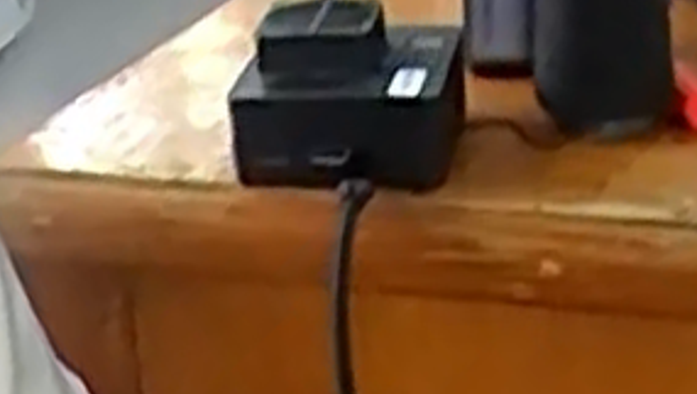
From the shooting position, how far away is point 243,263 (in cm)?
57.1

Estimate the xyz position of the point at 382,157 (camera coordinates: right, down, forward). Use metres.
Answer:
(0.011, -0.013, 0.550)

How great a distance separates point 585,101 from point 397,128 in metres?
0.083

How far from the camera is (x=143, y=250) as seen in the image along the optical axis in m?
0.573

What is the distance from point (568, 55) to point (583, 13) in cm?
1.6

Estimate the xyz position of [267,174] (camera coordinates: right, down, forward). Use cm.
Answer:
(-2.7, -0.7, 56.5)

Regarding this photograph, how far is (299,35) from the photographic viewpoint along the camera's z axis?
582 mm

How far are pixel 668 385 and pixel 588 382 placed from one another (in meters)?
0.029

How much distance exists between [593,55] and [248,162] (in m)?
0.136

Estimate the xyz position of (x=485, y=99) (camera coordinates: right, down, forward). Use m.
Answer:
(0.051, -0.037, 0.626)

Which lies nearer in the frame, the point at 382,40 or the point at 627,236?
the point at 627,236

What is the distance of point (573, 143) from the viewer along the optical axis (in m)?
0.584

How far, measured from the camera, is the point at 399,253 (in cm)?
53.8

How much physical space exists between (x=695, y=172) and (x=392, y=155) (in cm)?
10.3

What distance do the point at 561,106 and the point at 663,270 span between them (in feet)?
0.359

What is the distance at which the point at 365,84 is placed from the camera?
55.9cm

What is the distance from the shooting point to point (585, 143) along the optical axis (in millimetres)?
577

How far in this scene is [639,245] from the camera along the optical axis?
0.518 meters

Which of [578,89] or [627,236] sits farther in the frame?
[578,89]

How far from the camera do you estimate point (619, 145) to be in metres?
0.575
